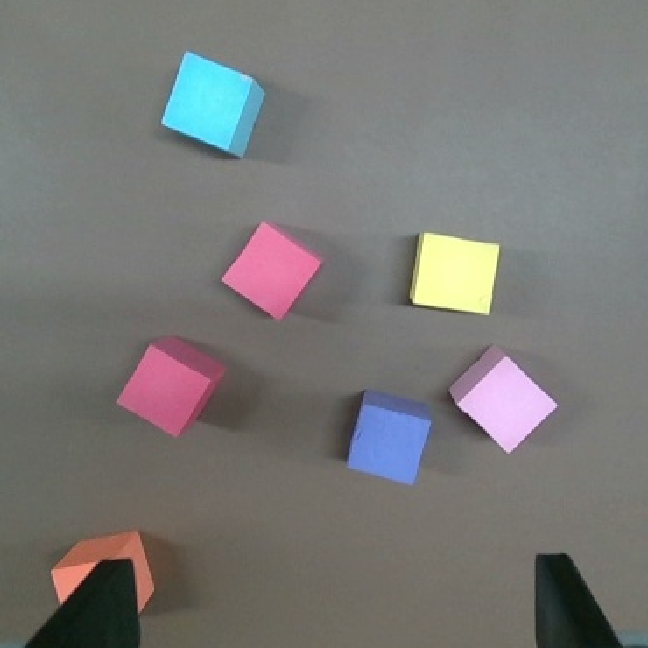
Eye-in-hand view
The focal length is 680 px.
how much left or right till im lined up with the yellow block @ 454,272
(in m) right 0.073 metres
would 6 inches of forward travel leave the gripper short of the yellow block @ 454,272 yes
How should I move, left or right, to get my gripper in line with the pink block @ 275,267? left
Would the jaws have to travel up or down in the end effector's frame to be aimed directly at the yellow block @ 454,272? up
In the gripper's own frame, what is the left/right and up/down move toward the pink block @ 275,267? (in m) left 0.072 metres; up 0.055 metres
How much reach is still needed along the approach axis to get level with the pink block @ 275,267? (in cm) approx. 39.9 centimetres
